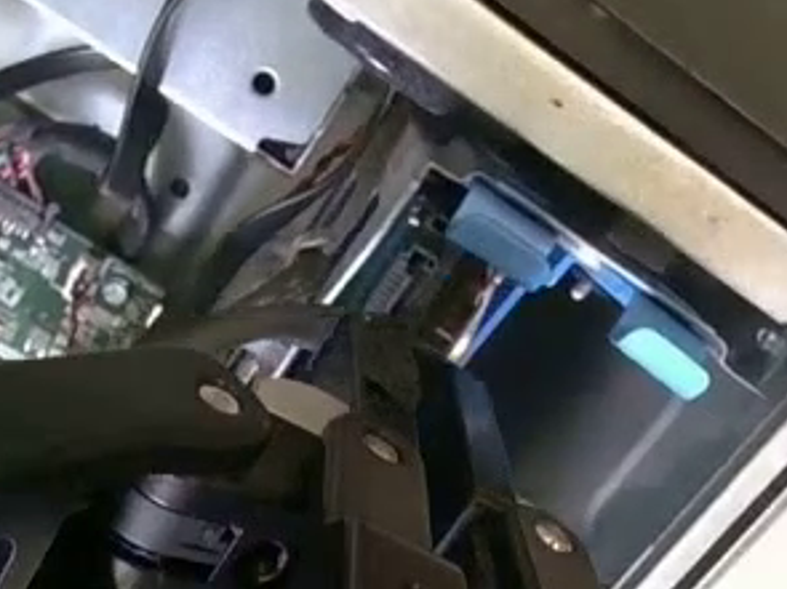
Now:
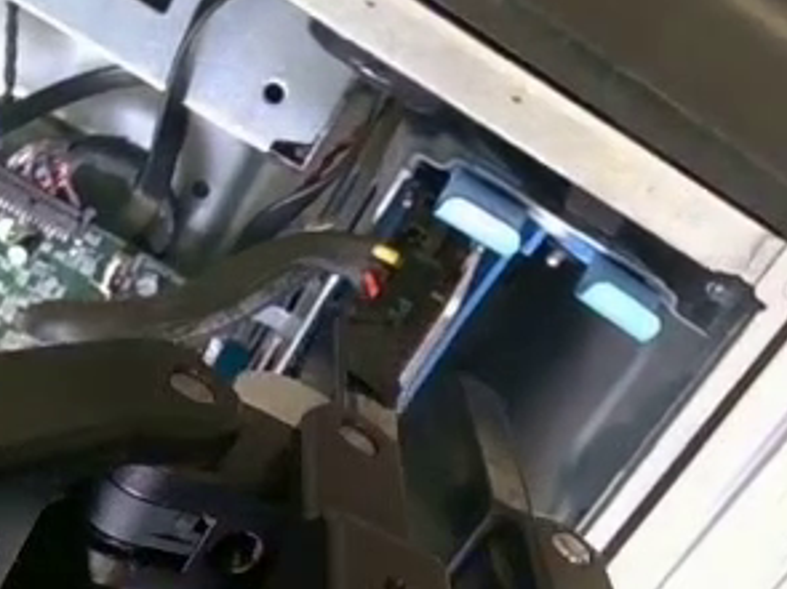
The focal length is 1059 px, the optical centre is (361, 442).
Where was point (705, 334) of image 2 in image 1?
[758, 391]
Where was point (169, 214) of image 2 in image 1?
[143, 214]
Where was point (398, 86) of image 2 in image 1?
[412, 81]
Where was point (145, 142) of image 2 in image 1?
[115, 132]
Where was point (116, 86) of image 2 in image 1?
[87, 68]
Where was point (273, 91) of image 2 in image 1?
[263, 82]
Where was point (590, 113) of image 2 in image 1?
[647, 125]
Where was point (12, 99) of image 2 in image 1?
out of view
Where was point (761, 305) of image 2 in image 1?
out of view
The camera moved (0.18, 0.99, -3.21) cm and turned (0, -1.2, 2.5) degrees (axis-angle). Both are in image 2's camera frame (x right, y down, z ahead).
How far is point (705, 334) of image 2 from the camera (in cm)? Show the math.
In image 1: (758, 391)
Lens distortion: small
Without the rotation = (758, 391) rotated by (0, 1.2, -2.5) degrees = (781, 373)
Disparity in x = 781 − 705 = 76 px
Pixels from centre = 781 − 361 = 420 px
Depth = (focal length × move right − pixels from centre × move ahead) ÷ disparity = (1059 × 0.18 − 420 × (-3.21)) ÷ 76 = (190.62 − (-1348.2)) ÷ 76 = 1538.82 ÷ 76 = 20.2 cm
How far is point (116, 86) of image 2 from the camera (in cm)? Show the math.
In image 1: (87, 68)
Lens distortion: small
Without the rotation = (87, 68) rotated by (0, 1.2, -2.5) degrees = (95, 82)
Disparity in x = 95 − 116 = -21 px
Pixels from centre = 95 − 361 = -266 px
Depth = (focal length × move right − pixels from centre × move ahead) ÷ disparity = (1059 × 0.18 − (-266) × (-3.21)) ÷ (-21) = (190.62 − 853.86) ÷ (-21) = -663.24 ÷ (-21) = 31.6 cm
